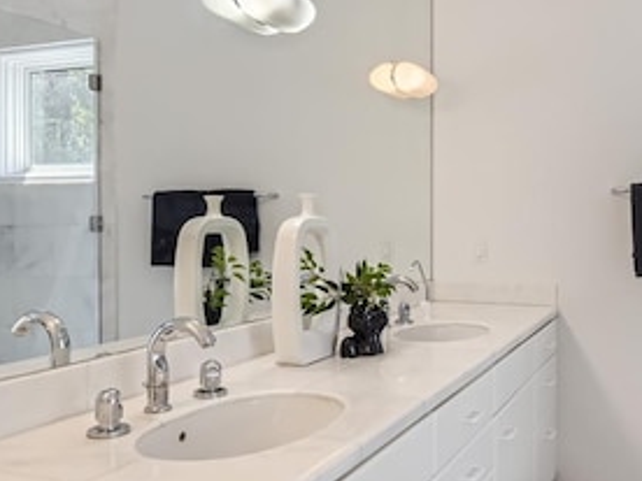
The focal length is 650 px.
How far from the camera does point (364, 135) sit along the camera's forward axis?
2521mm

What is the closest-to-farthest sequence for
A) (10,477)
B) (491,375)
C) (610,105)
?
(10,477), (491,375), (610,105)

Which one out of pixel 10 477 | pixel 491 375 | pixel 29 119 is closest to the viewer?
pixel 10 477

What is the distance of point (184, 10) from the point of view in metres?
1.77

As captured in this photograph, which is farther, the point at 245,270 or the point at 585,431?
the point at 585,431

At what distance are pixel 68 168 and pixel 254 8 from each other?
0.82 metres

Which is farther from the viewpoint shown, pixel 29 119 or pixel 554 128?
pixel 554 128

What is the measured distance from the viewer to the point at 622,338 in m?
2.45

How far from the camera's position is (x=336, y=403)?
138 cm

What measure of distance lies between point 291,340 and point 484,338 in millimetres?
635

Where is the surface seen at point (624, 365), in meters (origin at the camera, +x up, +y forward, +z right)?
(-0.51, 2.45, 1.24)

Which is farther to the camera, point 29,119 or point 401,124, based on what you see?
point 401,124

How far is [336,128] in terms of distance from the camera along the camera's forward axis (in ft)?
7.88

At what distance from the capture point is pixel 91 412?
1.39m

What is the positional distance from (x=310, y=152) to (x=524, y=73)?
105 centimetres

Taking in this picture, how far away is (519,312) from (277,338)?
1170mm

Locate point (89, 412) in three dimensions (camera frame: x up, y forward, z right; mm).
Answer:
(-334, 1389, -428)

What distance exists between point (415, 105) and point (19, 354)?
6.24 feet

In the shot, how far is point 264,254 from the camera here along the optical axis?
198 centimetres

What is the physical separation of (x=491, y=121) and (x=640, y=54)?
67 centimetres

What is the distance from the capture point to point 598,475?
251 cm

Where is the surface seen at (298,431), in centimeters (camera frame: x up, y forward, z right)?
(-41, 144, -3)

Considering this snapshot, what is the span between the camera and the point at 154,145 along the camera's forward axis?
1677 mm
